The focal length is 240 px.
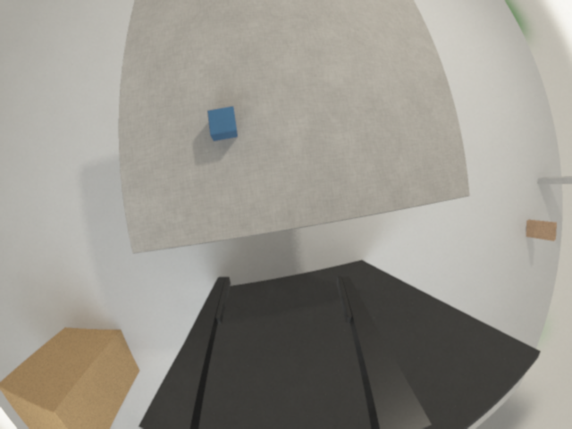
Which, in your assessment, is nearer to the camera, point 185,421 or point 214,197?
point 185,421

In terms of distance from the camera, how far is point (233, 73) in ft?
1.147

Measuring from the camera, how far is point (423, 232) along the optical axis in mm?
1226

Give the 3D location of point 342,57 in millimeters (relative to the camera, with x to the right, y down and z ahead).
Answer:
(110, -305, 379)

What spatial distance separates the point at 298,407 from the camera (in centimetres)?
33.6

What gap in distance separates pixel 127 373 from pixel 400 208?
1.456 meters

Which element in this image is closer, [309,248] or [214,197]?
[214,197]

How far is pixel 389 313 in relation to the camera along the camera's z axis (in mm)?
616

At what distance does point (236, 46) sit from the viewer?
0.346 meters

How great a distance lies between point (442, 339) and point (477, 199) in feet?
4.595

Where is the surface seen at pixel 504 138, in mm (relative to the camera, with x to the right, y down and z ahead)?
(1928, -674, 1362)

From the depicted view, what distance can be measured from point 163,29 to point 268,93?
0.267 m

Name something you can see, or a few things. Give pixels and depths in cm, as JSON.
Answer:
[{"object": "cube", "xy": [222, 123], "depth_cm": 31.6}]

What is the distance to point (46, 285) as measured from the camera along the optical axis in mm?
863

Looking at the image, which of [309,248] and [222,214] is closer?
[222,214]

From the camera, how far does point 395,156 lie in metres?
0.408

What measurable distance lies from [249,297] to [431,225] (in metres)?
1.106

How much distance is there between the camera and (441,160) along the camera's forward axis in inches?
16.93
